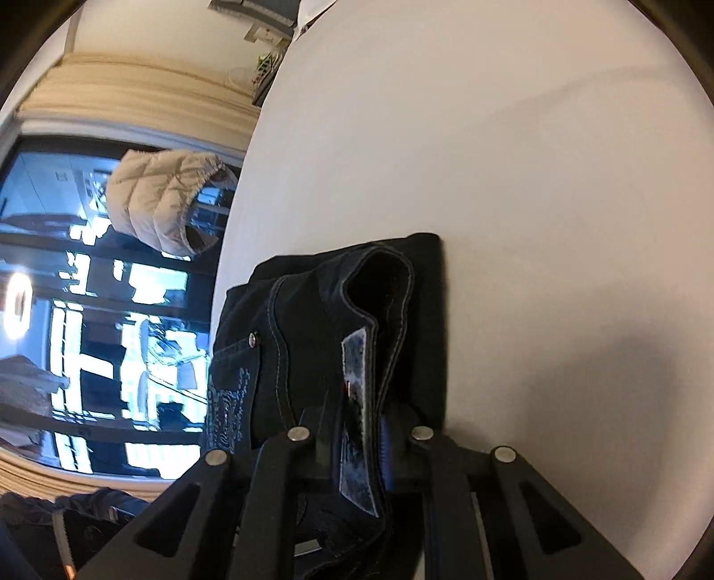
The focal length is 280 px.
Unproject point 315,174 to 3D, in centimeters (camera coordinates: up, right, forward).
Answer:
(14.3, -4.6, 27.1)

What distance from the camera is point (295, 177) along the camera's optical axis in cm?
31.2

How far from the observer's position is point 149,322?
80.64 inches

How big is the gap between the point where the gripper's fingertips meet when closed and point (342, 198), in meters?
0.157

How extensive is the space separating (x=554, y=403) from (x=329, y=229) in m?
0.201

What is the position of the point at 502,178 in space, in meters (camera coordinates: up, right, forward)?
(0.063, 0.071, 0.112)

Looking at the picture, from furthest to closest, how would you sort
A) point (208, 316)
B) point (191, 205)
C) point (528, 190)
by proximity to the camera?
point (208, 316) > point (191, 205) > point (528, 190)

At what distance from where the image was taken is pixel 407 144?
0.554 feet

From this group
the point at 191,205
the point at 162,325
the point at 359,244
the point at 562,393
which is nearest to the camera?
the point at 562,393

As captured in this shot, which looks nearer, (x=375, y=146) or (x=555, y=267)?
(x=555, y=267)

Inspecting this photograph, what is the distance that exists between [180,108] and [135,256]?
3.196ft

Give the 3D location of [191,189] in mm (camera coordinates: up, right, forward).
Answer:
(528, -746, 993)

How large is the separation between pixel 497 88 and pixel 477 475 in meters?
0.197

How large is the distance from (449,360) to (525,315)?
40 millimetres

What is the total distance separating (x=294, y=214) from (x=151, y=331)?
2.597 metres

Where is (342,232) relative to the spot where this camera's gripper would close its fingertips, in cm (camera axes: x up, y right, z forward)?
(9.4, -1.4, 7.9)

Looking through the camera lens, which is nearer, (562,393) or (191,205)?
(562,393)

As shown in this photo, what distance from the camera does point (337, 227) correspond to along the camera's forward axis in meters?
0.215

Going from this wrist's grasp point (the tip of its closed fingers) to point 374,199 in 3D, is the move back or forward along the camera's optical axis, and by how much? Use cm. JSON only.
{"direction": "forward", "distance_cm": 5.6}

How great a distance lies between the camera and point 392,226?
0.166 meters

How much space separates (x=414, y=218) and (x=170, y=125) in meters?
1.837

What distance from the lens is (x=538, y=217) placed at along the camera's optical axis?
0.316 ft

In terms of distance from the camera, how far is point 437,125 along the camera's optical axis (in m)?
0.149

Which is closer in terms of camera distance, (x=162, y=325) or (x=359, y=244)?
(x=359, y=244)

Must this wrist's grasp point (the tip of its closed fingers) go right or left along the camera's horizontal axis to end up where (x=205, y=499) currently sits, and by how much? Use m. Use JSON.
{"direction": "left", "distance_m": 0.038}

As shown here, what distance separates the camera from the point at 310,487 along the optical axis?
0.064m

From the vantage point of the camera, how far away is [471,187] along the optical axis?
0.125 m
